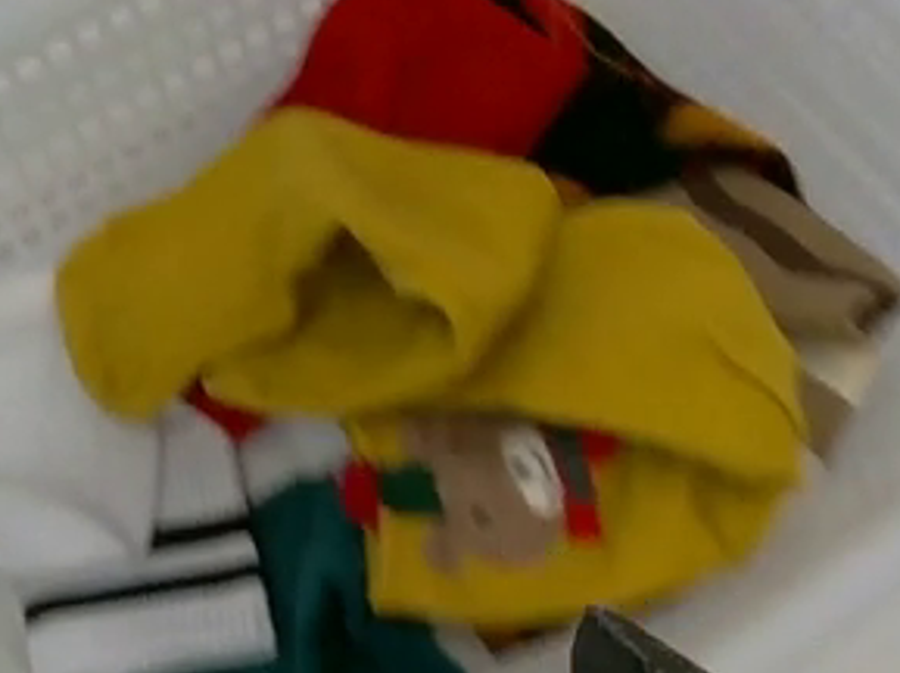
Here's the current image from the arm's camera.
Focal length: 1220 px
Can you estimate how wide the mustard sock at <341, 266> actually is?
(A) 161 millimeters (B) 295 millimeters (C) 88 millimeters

(C)

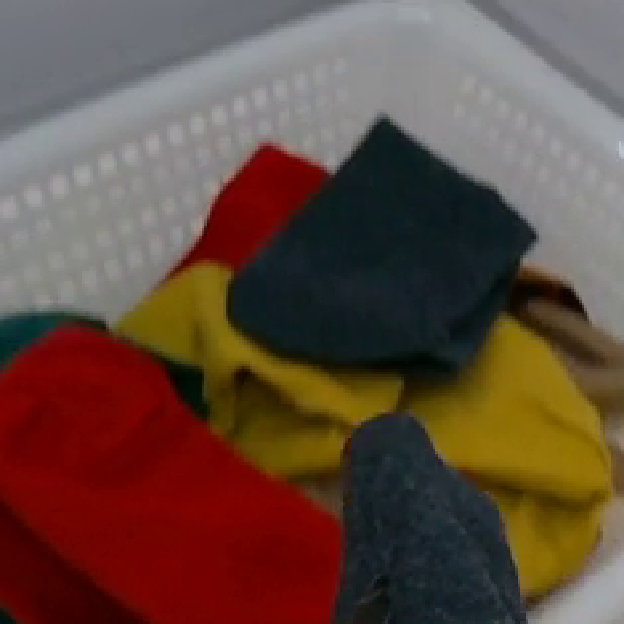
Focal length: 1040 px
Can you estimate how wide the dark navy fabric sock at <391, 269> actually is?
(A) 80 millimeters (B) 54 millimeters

(A)

